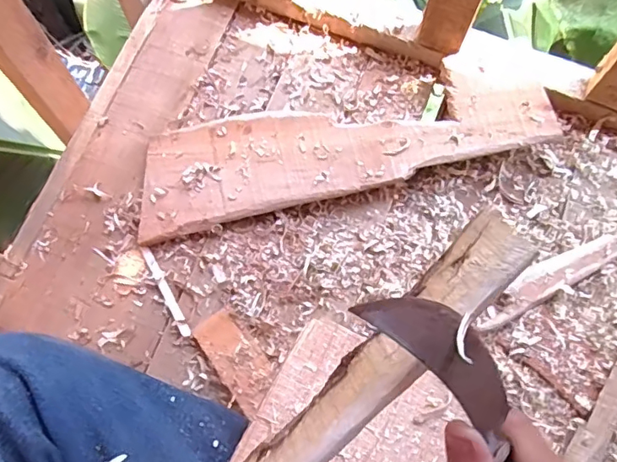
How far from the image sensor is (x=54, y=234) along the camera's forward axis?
0.579 meters

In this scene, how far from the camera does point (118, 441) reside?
1.031 ft

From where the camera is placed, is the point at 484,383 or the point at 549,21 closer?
the point at 484,383

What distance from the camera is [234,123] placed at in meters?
0.594

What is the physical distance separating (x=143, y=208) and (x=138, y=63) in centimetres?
19.4

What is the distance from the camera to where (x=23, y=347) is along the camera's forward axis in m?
0.319

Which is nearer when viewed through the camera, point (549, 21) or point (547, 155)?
point (547, 155)

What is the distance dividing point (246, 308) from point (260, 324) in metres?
0.022

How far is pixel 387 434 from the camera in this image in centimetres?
35.5

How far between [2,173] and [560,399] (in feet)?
3.136

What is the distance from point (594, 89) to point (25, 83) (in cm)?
59.4

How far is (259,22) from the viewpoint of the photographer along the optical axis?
2.169 ft

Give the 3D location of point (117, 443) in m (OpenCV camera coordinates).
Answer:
(-0.113, 0.126, 0.314)

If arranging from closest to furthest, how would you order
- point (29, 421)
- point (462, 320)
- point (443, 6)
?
point (462, 320)
point (29, 421)
point (443, 6)

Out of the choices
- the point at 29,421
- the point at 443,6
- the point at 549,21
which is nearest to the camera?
the point at 29,421

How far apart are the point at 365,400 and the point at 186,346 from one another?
1.220 feet

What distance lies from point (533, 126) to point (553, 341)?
23.1 cm

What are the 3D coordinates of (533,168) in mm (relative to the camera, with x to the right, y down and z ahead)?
(259, -73, 602)

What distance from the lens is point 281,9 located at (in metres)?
0.654

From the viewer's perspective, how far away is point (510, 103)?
0.577 m

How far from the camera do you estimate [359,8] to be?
0.614 meters

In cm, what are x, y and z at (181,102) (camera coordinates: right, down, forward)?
(-15.0, -15.3, 62.8)
